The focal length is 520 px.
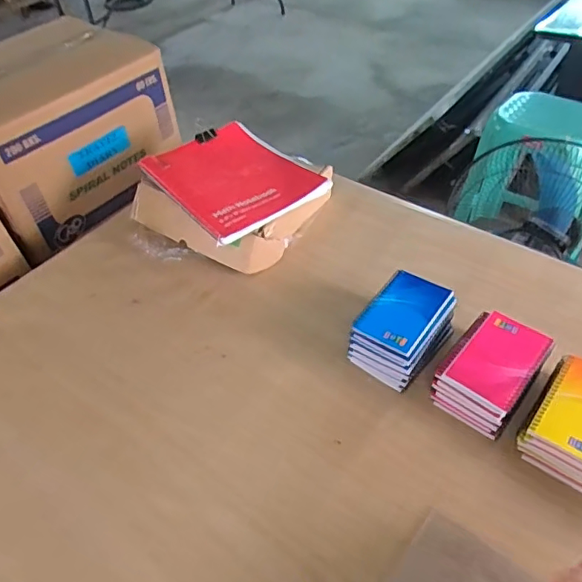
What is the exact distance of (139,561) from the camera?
558 mm

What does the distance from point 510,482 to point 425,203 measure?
206.8 centimetres

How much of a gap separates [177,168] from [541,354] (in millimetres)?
673

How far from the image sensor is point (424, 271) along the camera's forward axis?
0.824 meters

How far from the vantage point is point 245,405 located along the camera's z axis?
68.9 cm

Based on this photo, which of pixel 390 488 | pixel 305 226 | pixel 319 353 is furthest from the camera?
pixel 305 226

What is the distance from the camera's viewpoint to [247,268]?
85.2cm

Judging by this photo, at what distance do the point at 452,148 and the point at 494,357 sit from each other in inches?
77.44

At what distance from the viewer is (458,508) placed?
568mm

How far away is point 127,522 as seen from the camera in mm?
585

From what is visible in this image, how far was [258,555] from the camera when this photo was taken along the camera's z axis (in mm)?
554

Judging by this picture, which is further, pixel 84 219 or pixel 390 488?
pixel 84 219

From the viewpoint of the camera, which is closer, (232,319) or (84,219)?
(232,319)

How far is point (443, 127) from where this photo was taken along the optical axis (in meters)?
2.399

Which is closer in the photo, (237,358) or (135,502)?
(135,502)

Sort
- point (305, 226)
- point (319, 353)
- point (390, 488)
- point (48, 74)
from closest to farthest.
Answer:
point (390, 488)
point (319, 353)
point (305, 226)
point (48, 74)

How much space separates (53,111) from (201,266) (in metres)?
0.426

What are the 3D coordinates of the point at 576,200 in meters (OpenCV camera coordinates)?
(0.562, -0.179, 1.023)

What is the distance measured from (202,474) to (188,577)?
110mm

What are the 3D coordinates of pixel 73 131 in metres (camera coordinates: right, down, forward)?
(-0.431, -0.316, 1.032)

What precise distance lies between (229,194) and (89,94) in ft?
1.293

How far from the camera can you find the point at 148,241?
36.41 inches

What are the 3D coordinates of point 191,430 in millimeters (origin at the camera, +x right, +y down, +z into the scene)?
(-125, 176, 653)
